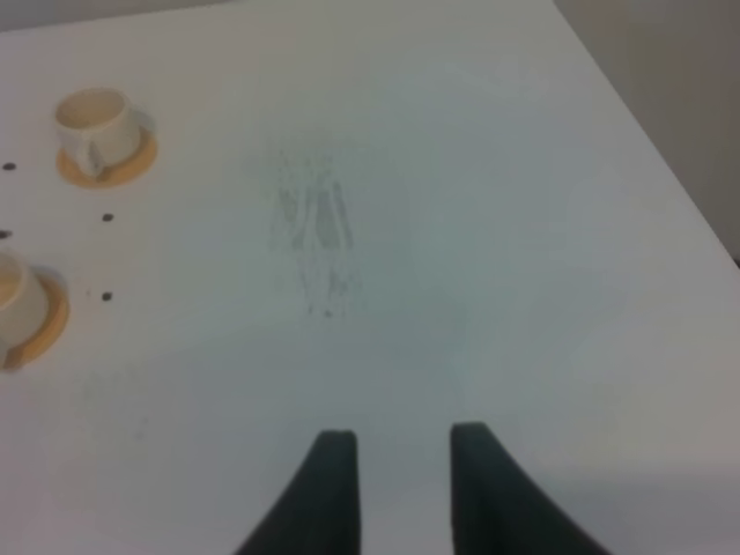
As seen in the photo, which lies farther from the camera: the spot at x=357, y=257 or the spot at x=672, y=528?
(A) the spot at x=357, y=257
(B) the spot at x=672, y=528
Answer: A
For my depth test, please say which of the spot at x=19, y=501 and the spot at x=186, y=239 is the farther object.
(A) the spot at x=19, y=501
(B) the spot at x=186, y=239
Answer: B
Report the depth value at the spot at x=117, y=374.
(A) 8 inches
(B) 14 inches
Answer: B
